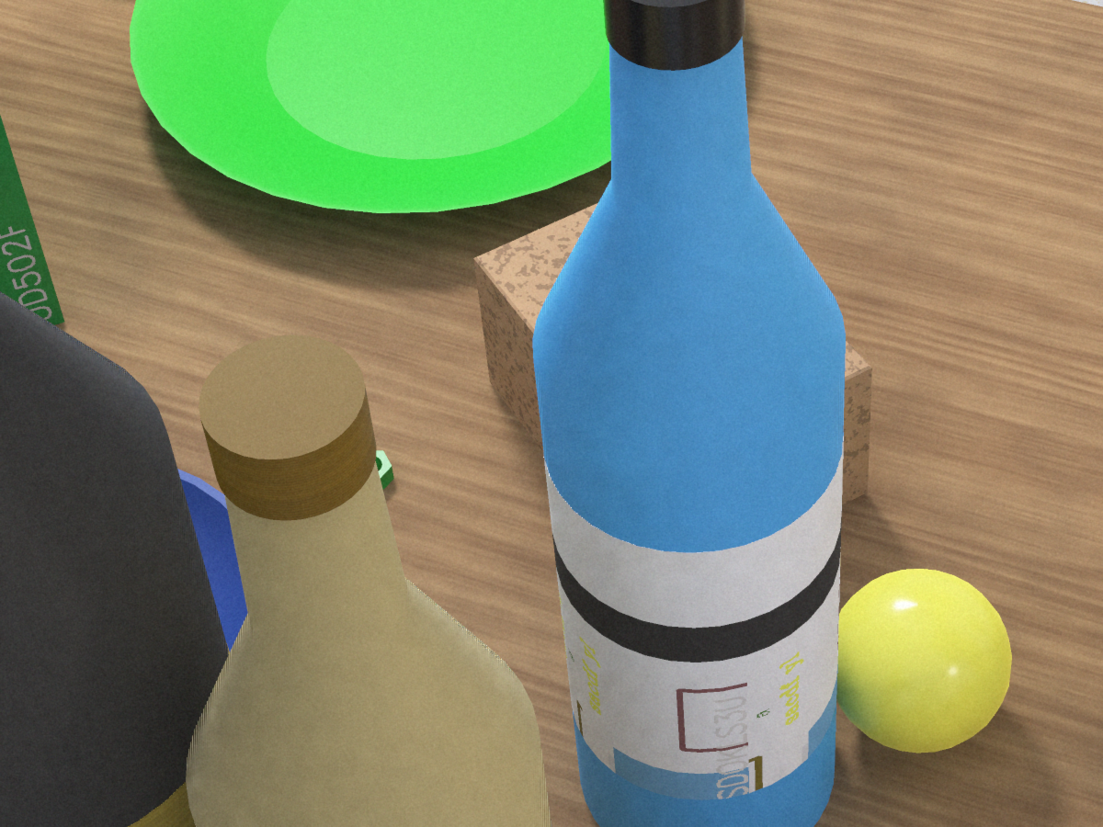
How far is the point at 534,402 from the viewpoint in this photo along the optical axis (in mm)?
819

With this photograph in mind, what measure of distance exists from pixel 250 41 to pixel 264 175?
0.095 meters

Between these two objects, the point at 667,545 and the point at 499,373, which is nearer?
the point at 667,545

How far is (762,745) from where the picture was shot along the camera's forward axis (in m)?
0.680

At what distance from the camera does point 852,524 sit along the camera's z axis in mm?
806

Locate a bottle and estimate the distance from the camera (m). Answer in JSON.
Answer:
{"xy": [693, 454], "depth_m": 0.585}

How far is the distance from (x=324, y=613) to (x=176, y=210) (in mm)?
475

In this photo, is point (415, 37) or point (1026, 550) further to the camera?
point (415, 37)

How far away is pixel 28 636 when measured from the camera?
0.507 m

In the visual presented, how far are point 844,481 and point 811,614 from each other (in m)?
0.155

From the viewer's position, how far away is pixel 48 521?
0.503 meters

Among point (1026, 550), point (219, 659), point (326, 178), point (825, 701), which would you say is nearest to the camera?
point (219, 659)

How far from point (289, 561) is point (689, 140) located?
0.462 ft

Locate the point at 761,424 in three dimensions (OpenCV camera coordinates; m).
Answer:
(0.049, 0.003, 0.585)

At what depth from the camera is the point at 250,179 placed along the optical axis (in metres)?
0.898

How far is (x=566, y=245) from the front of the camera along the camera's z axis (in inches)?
31.96

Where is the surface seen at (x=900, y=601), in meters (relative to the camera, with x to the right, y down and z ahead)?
(0.100, 0.054, 0.718)

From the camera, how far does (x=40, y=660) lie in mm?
513
